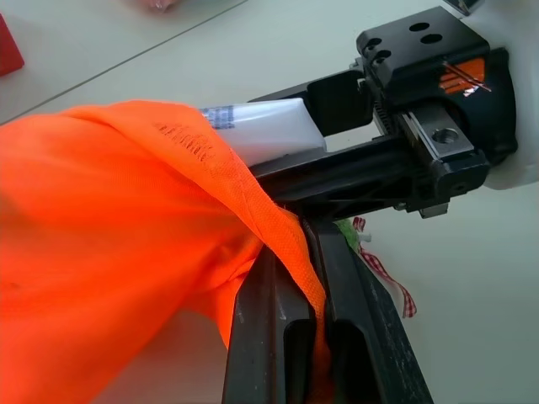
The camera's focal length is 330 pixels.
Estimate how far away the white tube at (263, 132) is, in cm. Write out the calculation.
True span ≈ 1.9 cm
Edge pixels: (260, 101), (266, 160)
Span in pixels = sqrt((266 - 260)^2 + (160 - 101)^2) = 59 px
Distance from the camera = focal length * true span / span in pixels = 330 * 1.9 / 59 = 10.6 cm
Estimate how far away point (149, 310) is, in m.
0.102
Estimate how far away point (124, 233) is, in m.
0.100
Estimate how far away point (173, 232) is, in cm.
9.9
